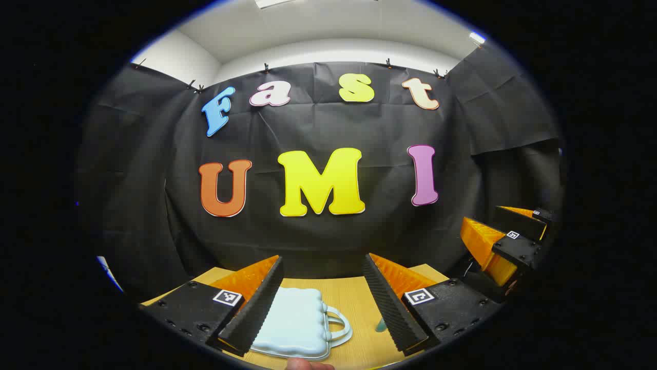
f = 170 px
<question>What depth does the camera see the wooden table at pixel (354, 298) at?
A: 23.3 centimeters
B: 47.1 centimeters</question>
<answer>B</answer>
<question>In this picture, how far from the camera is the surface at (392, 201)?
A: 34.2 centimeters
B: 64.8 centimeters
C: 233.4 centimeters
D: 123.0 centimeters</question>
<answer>B</answer>
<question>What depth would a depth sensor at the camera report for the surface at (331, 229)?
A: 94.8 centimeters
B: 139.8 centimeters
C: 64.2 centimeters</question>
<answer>C</answer>
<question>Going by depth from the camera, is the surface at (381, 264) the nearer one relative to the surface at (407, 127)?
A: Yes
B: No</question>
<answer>A</answer>
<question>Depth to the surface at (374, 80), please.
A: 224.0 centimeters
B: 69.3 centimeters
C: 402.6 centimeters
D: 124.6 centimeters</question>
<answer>B</answer>
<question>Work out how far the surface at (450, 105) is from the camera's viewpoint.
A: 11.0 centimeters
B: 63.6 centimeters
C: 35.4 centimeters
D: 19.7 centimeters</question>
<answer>B</answer>
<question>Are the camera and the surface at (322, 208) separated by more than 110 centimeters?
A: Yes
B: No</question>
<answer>B</answer>
